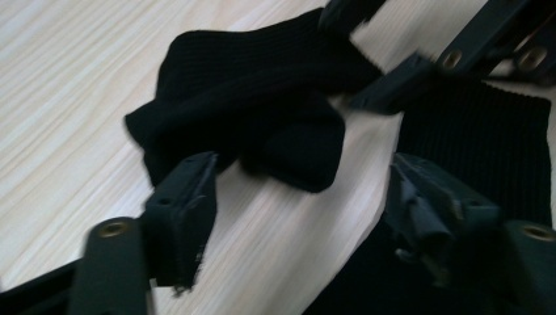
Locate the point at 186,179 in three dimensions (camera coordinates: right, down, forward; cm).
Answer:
(-2.6, 0.6, 8.1)

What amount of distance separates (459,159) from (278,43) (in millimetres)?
117

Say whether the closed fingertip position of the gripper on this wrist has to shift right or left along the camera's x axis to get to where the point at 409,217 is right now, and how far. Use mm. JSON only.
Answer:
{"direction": "right", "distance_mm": 29}

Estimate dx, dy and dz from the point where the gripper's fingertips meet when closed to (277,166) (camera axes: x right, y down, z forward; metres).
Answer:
(-0.010, -0.004, 0.023)

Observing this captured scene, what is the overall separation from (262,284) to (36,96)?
17.0 centimetres

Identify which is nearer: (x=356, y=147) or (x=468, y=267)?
(x=468, y=267)

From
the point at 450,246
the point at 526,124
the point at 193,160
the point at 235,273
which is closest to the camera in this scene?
the point at 450,246

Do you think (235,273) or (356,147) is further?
(356,147)

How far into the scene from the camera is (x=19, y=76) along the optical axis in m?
0.172

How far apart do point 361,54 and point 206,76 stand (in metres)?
0.090

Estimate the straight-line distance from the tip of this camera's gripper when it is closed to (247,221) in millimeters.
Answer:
43

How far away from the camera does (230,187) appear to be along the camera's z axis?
146 mm

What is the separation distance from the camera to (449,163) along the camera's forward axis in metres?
0.146

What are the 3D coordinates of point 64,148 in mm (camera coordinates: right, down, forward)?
(-116, -5, 154)

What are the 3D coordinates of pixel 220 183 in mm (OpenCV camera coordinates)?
(-29, 13, 146)

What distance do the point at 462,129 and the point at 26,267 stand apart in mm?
228

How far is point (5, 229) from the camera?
0.454 ft

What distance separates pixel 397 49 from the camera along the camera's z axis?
0.590ft

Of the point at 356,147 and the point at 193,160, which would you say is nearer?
the point at 193,160

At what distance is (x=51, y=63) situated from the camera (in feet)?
0.579

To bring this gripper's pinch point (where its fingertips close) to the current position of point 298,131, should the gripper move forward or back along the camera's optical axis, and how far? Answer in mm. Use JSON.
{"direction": "forward", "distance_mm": 21}

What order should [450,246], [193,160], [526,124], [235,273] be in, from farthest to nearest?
[526,124] > [235,273] > [193,160] > [450,246]

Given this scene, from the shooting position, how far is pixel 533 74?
0.297ft

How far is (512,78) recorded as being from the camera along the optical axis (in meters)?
0.100

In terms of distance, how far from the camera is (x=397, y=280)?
12.7cm

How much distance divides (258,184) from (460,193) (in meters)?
0.094

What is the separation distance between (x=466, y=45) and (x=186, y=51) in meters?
0.124
